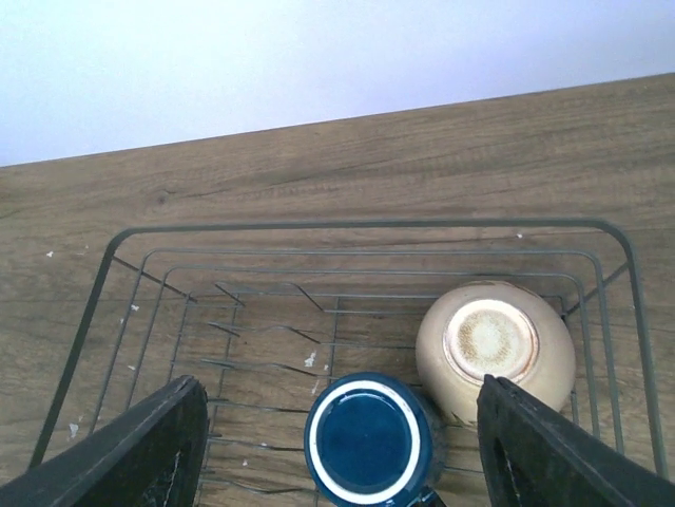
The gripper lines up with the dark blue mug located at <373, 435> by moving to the right.
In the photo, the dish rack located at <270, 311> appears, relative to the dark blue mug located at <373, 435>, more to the left.
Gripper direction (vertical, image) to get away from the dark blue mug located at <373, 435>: up.
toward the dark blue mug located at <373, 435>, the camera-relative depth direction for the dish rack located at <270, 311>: closer
